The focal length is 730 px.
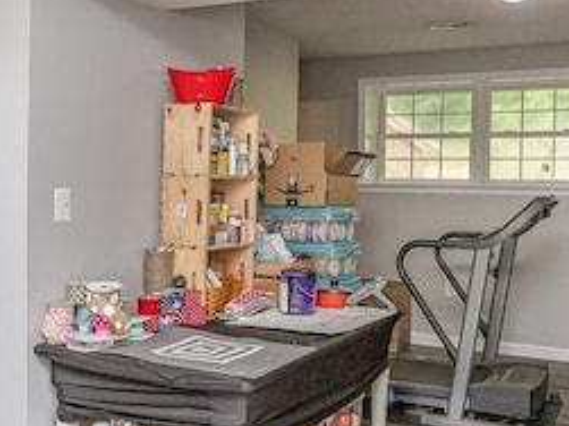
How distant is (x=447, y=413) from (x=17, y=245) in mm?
2697

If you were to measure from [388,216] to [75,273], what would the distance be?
3986mm

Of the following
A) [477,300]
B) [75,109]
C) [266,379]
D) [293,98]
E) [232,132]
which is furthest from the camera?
[293,98]

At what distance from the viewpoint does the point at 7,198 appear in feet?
8.86

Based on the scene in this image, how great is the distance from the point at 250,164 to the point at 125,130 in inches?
25.9

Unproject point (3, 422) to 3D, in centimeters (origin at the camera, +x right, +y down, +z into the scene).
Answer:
(-107, 79, 279)

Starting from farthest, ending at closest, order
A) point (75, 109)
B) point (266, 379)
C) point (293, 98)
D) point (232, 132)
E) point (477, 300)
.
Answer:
1. point (293, 98)
2. point (477, 300)
3. point (232, 132)
4. point (75, 109)
5. point (266, 379)

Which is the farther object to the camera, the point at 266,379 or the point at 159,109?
the point at 159,109

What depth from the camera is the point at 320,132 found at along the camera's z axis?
6.71m

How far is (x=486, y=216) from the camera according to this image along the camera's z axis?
19.9 ft

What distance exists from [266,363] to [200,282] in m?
0.80

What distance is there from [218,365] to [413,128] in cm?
435

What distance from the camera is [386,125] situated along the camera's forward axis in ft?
21.3

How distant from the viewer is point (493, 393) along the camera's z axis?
419cm

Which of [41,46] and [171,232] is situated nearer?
[41,46]

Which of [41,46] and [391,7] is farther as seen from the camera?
[391,7]

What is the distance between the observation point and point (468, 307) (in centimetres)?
426

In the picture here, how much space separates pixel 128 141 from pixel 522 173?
3.91 metres

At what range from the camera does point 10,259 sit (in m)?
2.71

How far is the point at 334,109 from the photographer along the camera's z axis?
6.65 m

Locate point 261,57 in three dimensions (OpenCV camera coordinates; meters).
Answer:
(-0.17, -1.12, 5.18)

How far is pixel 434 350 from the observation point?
6.08 metres

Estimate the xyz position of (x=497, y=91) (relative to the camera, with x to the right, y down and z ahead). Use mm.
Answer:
(1761, -1013, 6054)
